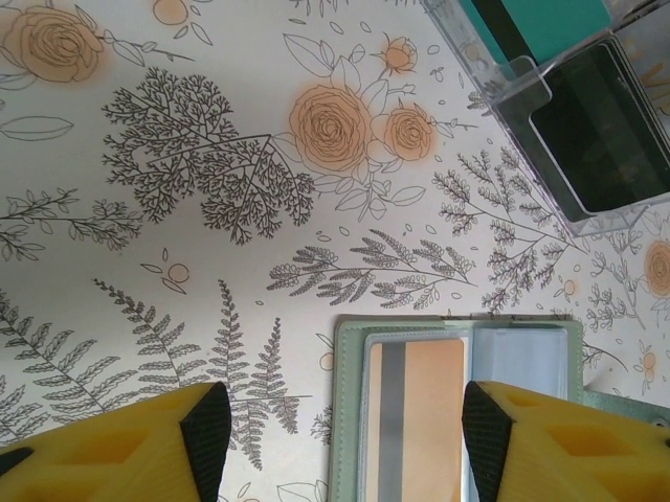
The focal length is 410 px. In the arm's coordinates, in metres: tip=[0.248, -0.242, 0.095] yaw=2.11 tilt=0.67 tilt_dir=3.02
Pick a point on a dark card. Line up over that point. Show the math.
Dark card: at (607, 131)
Spot straight below the gripper: (257, 348)
Gap right in the picture ≈ 0.166 m
Gap up in the picture ≈ 0.100 m
Picture right, in the arm's axes = (cos(yaw), sin(yaw)) = (cos(2.11), sin(2.11)) = (-0.513, 0.858)
Picture up, in the arm's axes = (-sin(yaw), cos(yaw)) = (-0.858, -0.513)
Move = gap right · picture right + gap up · picture up = 0.166 · (-0.513, 0.858) + 0.100 · (-0.858, -0.513) = (-0.171, 0.091) m
Goal = tip + move = (0.248, -0.242) + (-0.171, 0.091) = (0.077, -0.151) m
Length of the move = √((-0.171)² + 0.091²) = 0.194 m
Lined up before the move (within 0.02 m)? 0.194 ≥ 0.02, so no
